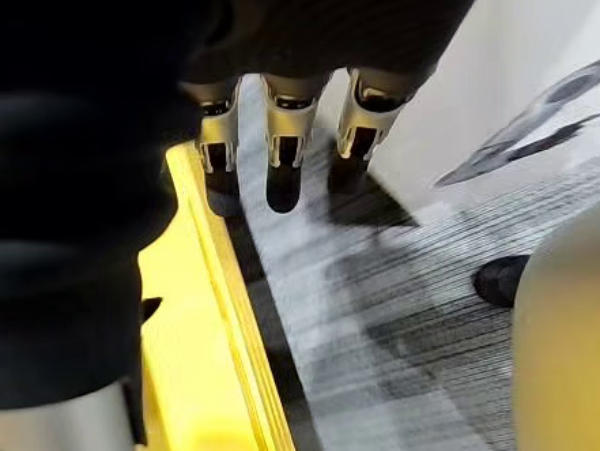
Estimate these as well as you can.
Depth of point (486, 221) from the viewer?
I'd estimate 55.1 centimeters.
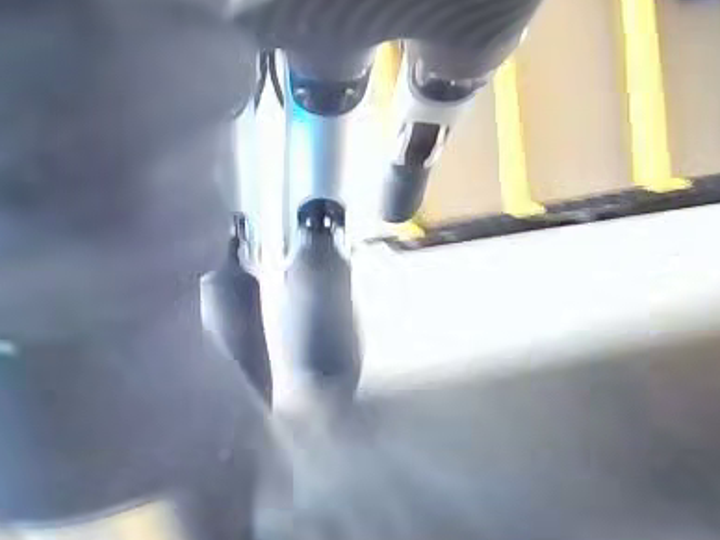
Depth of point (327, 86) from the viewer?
I'd estimate 13.7 centimeters.
